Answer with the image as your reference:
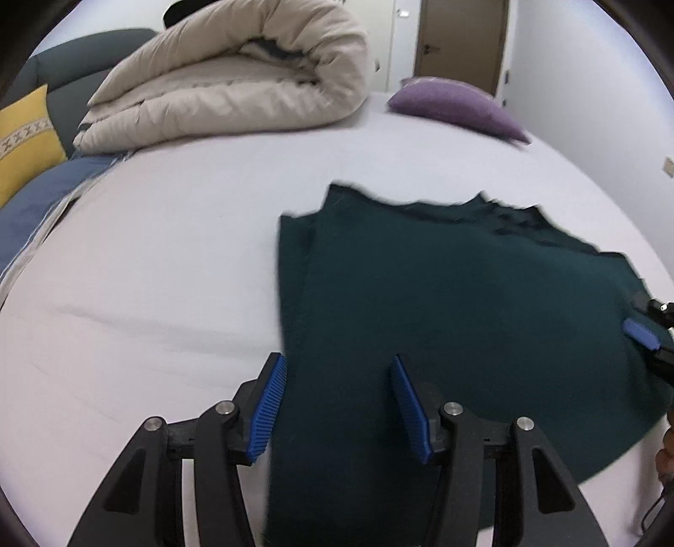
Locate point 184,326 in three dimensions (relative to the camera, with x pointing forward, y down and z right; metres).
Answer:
(0.158, 0.026, -0.108)

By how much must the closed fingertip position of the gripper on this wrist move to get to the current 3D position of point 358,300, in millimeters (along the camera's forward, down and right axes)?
(30, -28, 13)

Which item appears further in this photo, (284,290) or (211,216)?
(211,216)

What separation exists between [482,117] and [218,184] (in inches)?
26.54

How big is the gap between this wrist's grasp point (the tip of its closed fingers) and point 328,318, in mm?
29

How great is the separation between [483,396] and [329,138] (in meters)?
0.442

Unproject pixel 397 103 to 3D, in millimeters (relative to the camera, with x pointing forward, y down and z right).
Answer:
(562, -519, 166)

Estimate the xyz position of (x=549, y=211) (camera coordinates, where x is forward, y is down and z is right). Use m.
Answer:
(0.293, -0.125, 0.338)

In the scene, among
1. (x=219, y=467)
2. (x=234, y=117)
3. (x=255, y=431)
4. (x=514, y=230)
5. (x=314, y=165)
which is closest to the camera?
(x=219, y=467)

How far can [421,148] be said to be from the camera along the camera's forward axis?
15.34 inches

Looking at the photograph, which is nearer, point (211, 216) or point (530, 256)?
point (530, 256)

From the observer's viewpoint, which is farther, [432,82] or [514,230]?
[432,82]

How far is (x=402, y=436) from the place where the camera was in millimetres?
109

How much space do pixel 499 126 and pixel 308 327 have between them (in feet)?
2.442

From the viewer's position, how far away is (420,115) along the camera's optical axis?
577 millimetres

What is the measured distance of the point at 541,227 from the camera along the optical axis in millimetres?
245

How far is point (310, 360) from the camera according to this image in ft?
0.447

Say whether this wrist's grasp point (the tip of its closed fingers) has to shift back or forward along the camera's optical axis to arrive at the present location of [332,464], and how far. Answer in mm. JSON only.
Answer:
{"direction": "back", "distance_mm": 27}

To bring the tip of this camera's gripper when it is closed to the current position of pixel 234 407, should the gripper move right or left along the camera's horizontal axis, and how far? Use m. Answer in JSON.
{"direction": "left", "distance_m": 0.034}

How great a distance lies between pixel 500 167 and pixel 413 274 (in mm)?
400

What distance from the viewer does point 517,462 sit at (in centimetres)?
4.8

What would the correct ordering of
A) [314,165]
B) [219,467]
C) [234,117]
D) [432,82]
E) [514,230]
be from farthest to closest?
1. [432,82]
2. [234,117]
3. [314,165]
4. [514,230]
5. [219,467]

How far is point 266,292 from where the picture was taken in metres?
0.179

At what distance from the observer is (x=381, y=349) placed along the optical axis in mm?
141

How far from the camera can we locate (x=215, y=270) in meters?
0.191

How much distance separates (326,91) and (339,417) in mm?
495

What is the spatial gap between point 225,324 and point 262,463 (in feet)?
0.305
